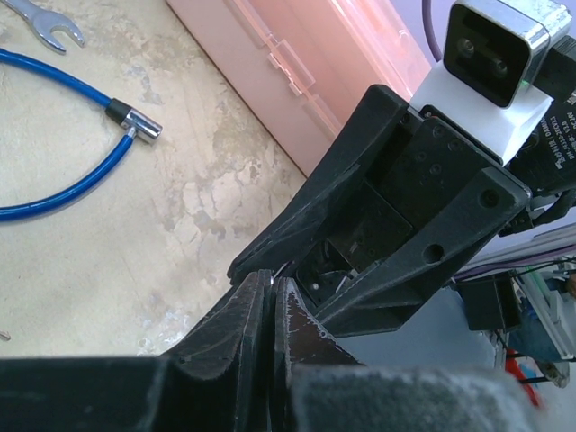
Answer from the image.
[request] Camera distance of point column 103, row 86 in cm? Answer in a sentence.
[reply] In camera coordinates, point column 103, row 86 has a depth of 44.7 cm.
[request] Quick one: depth of point column 290, row 238 in cm? Answer in a sentence.
[reply] In this image, the depth of point column 290, row 238 is roughly 19.1 cm.
[request] I'd like the distance from the camera to point column 398, row 229. I need it in cm. Answer in a sentence.
[reply] The distance from the camera to point column 398, row 229 is 19.9 cm.
[request] I need to know if point column 119, row 331 is closer than 60 cm to the camera.
[reply] Yes
[request] how far is point column 345, row 144 from point column 119, row 331 in real life
I need it in cm. Answer in a sentence.
[reply] The actual distance between point column 119, row 331 and point column 345, row 144 is close to 29.5 cm.
[request] For this image, determine the depth of point column 377, row 85. I need it in cm. Answer in a sentence.
[reply] In camera coordinates, point column 377, row 85 has a depth of 19.0 cm.
[request] quick q: point column 446, row 127 under 10 cm from the cam?
[reply] No
[request] What's the spatial distance between point column 377, row 85 and point column 103, row 86 in cm? Answer in a sentence.
[reply] The 3D distance between point column 377, row 85 and point column 103, row 86 comes to 37.3 cm.
